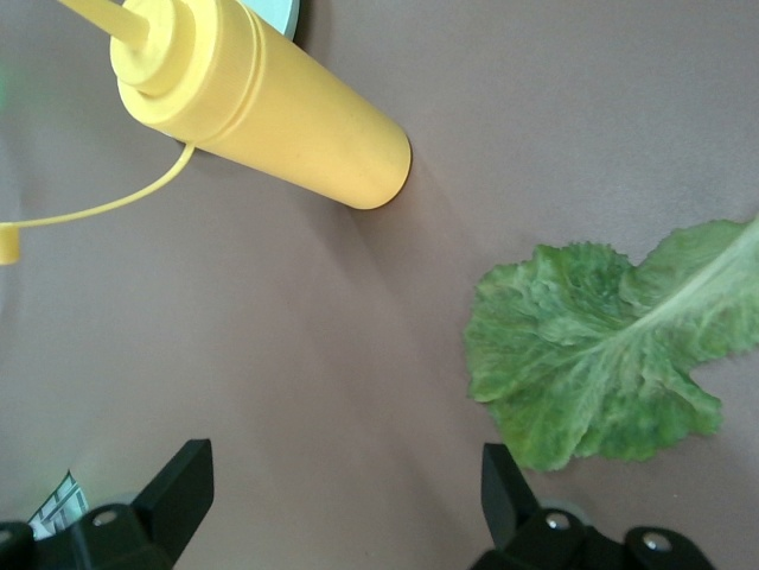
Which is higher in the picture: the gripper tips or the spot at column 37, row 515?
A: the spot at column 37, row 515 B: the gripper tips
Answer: B
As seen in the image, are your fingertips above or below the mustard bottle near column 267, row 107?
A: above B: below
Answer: B
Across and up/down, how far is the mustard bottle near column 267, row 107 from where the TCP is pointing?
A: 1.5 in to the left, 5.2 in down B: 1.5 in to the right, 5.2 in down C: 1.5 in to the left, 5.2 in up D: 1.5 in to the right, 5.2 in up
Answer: C
